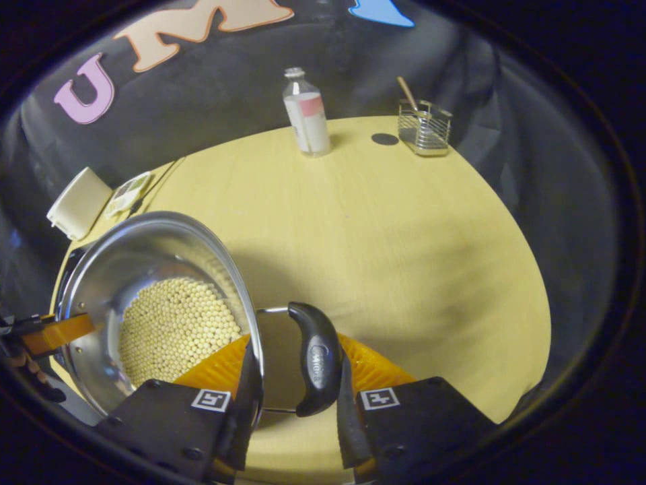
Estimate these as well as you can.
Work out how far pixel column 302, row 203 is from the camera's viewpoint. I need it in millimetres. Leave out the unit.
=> 302
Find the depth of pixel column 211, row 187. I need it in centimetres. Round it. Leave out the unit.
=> 36
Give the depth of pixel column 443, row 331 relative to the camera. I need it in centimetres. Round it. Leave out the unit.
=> 18
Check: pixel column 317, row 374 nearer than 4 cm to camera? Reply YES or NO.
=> NO
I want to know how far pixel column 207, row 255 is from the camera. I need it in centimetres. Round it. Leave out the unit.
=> 15
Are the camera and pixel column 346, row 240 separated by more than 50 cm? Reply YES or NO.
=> NO
